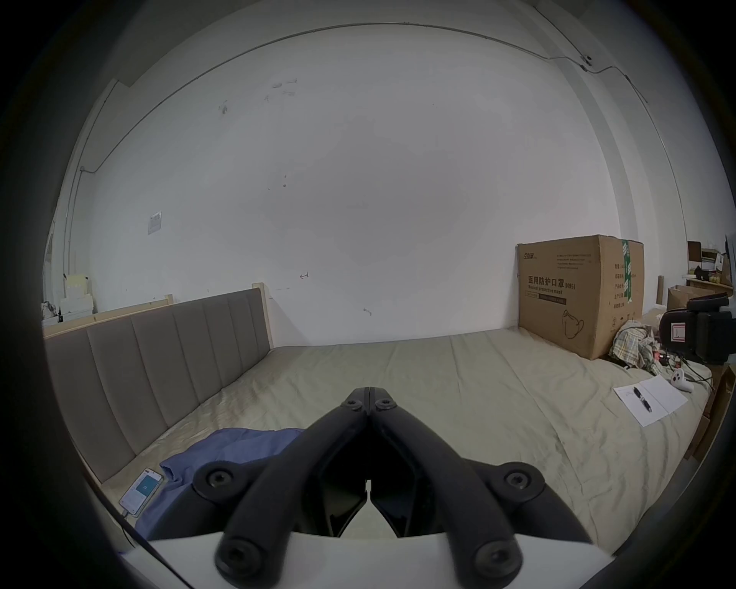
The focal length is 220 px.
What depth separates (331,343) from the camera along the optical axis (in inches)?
47.43

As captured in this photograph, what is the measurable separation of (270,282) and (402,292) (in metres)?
0.752

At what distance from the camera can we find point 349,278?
3.785ft

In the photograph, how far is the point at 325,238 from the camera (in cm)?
113.3

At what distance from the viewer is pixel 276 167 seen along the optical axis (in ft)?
3.575

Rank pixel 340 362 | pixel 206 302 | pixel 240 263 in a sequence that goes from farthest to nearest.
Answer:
pixel 240 263 → pixel 340 362 → pixel 206 302

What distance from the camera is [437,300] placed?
1145mm

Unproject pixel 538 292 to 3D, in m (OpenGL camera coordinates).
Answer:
(0.900, 0.013, -0.927)

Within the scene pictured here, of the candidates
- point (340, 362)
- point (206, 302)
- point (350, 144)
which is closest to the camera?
point (206, 302)

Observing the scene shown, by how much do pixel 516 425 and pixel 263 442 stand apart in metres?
0.593

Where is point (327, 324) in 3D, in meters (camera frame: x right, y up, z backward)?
(-0.227, -0.164, -1.187)

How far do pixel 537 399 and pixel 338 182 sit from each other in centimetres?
129.3

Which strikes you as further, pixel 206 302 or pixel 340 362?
pixel 340 362

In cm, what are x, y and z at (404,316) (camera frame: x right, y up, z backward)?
(19.8, -11.6, -116.2)

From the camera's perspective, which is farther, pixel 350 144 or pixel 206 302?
pixel 350 144

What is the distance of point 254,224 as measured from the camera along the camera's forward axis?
113.9cm

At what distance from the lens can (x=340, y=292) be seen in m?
1.164

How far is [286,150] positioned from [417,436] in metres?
1.466

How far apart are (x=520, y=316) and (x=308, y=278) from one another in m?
1.273

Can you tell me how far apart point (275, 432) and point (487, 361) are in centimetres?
77.7

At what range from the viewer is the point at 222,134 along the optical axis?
106.8 centimetres

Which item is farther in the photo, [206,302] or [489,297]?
[489,297]

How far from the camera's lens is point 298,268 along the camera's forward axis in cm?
115.9
